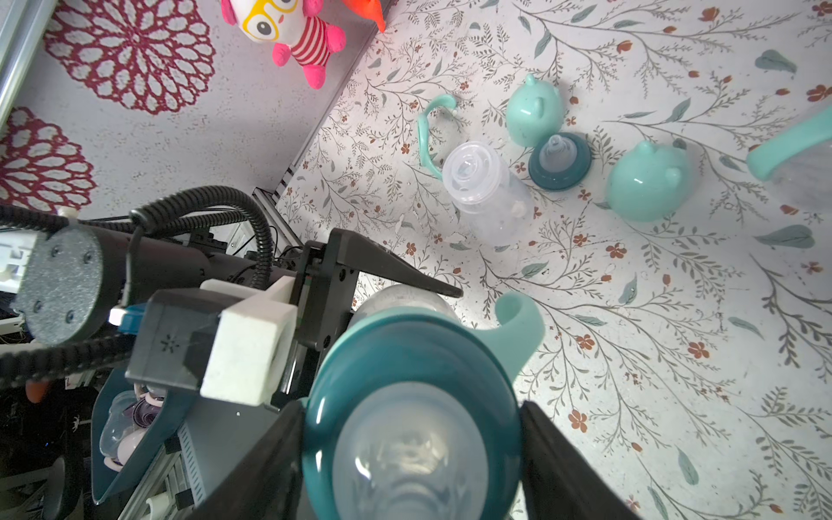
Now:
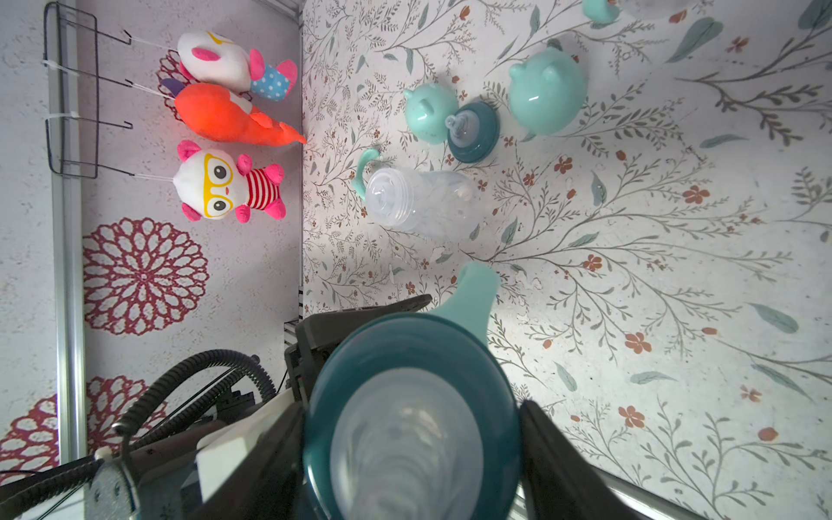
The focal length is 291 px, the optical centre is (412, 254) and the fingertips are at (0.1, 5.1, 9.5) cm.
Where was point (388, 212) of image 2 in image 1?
[465, 187]
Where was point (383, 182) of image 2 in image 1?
[479, 157]
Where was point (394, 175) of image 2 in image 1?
[493, 159]
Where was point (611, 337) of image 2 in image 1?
[561, 404]
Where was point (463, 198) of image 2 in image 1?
[514, 212]
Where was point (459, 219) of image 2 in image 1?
[496, 227]
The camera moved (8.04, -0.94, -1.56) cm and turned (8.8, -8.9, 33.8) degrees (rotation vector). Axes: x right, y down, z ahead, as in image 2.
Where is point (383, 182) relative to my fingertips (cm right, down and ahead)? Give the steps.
In image 1: (479, 157)
Lens distortion: small
With the camera's turn undone = (479, 157) rotated by (-8.8, 8.9, -33.8) degrees = (469, 167)
Disparity in x = 469 - 383 = 86 px
Pixels from centre = 469 - 412 = 57 px
Depth = (focal length * move right - pixels from centre * move ahead) / disparity = (291 * 8.04 - 57 * (-1.56)) / 86 = (2339.64 - (-88.92)) / 86 = 2428.56 / 86 = 28.2 cm
Right of the camera: about -2.8 cm
Down from the camera: about -6.5 cm
Offset = (right, down, depth) - fingertips = (-2.8, -6.5, 28.2) - (0.1, 5.1, 9.5) = (-2.9, -11.6, 18.7) cm
Between the fingers? no
